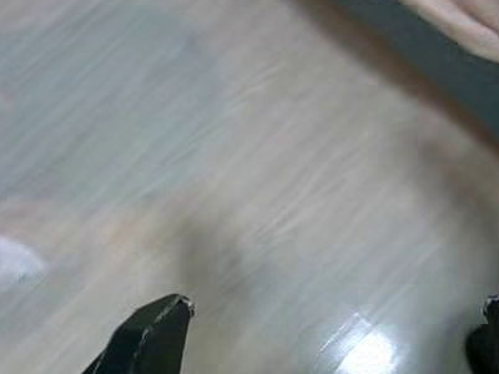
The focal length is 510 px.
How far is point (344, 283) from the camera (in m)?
0.651
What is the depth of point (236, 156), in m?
0.711
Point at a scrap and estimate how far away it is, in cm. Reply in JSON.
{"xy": [9, 259], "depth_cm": 70.7}
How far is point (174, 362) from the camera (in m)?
0.099
